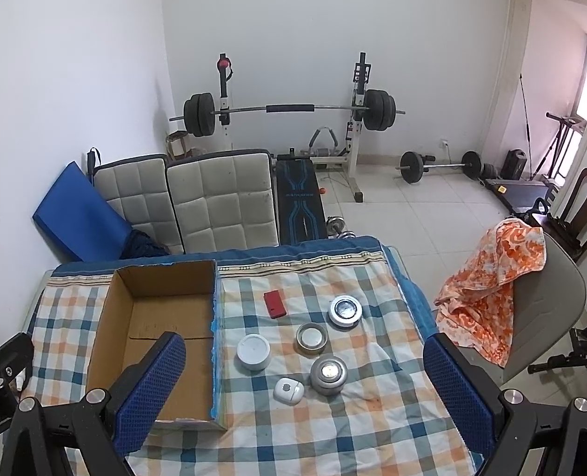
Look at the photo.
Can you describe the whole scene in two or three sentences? A surface covered with a checked cloth holds an open cardboard box, several round objects, a small red item and a small white item. Behind it are padded grey seat backs and a white-walled room with gym equipment, including a barbell on a rack. Two dark gripper fingers with blue pads reach in from the bottom of the view.
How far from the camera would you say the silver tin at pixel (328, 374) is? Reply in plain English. The image puts the silver tin at pixel (328, 374) at a depth of 19.7 in.
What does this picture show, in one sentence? It shows a gripper's view of a cloth-covered surface with an open cardboard box and a few small objects, in a room with weightlifting equipment.
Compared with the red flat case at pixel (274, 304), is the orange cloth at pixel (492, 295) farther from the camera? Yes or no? Yes.
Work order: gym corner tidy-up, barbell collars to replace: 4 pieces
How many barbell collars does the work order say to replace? The work order says to replace 4 pieces.
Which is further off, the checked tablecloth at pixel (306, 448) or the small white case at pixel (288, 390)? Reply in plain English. Between the checked tablecloth at pixel (306, 448) and the small white case at pixel (288, 390), the greater distance from the camera belongs to the small white case.
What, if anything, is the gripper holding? Nothing; it is open and empty.
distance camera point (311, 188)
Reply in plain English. Point (311, 188) sits 82.9 in from the camera.
